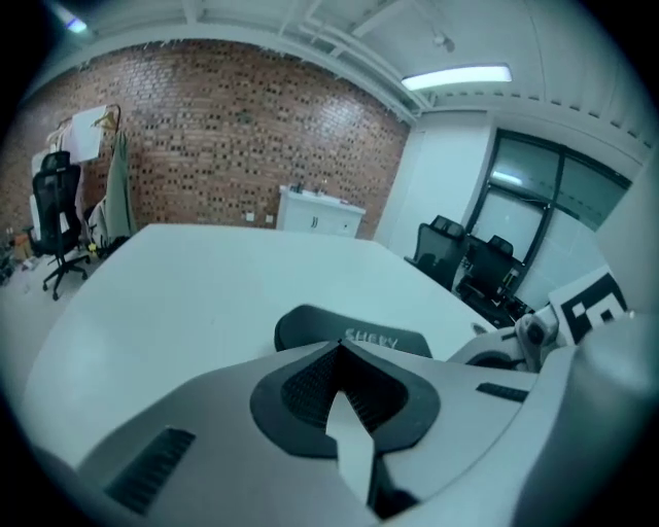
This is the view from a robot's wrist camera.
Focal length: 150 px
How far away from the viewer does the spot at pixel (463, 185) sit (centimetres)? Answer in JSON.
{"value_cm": 146}

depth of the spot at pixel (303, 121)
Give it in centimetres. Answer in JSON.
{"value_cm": 140}

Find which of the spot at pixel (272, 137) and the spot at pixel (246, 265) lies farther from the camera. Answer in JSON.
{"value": "spot at pixel (272, 137)"}

